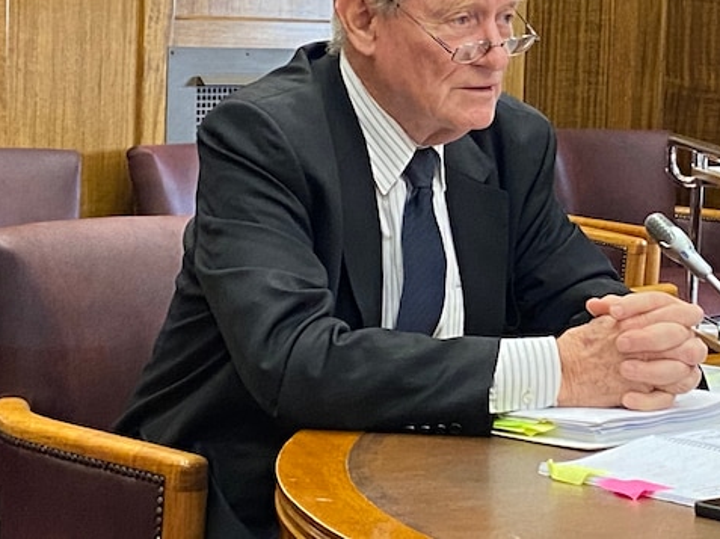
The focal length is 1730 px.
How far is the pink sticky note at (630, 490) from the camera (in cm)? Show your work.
Edges: (591, 483), (665, 490)
Physical size ≈ 6.6 cm
Size in pixels = √((665 − 591)² + (490 − 483)²) = 74 px
Depth = focal length × physical size / size in pixels = 1730 × 6.6 / 74 = 154.3 cm
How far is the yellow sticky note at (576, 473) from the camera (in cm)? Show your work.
Edges: (542, 465), (602, 477)
Physical size ≈ 5.6 cm
Size in pixels = √((602 − 542)² + (477 − 465)²) = 61 px
Depth = focal length × physical size / size in pixels = 1730 × 5.6 / 61 = 158.8 cm
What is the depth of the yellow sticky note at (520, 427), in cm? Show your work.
Edges: (493, 422), (553, 428)
Physical size ≈ 6.3 cm
Size in pixels = √((553 − 493)² + (428 − 422)²) = 60 px
Depth = focal length × physical size / size in pixels = 1730 × 6.3 / 60 = 181.7 cm
